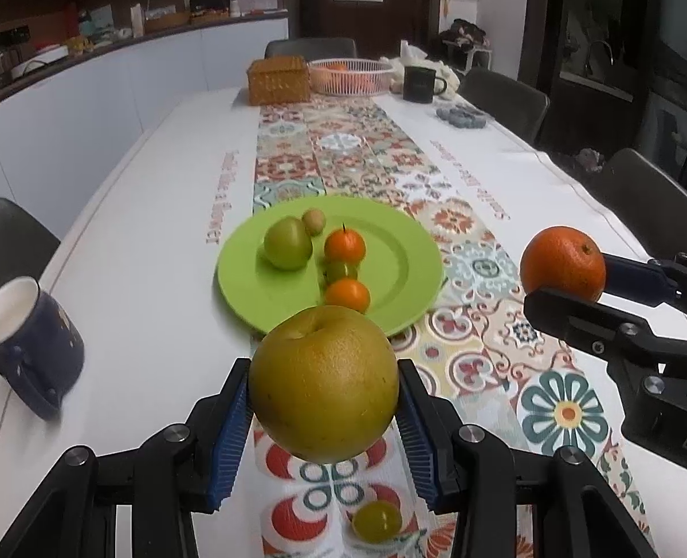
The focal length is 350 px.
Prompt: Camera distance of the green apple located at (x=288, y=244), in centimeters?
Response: 32.0 centimeters

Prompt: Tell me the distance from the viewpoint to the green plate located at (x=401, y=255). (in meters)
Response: 0.361 meters

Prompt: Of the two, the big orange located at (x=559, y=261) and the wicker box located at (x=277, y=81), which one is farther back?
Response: the wicker box

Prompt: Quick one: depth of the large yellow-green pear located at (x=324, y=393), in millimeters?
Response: 88 millimeters

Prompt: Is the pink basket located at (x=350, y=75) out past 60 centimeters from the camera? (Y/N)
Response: Y

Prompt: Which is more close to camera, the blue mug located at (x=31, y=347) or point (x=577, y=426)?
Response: the blue mug located at (x=31, y=347)

